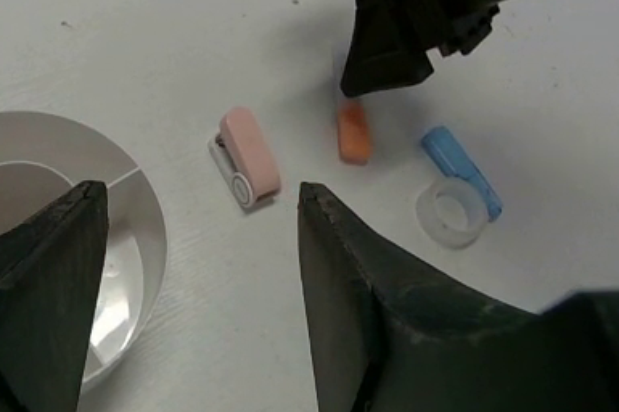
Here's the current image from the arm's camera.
* **the clip @ 240,150 left-right relation to gripper:** Right.
* **the clip @ 240,150 forward separation from fingertips along the gripper's axis:** 7 inches.
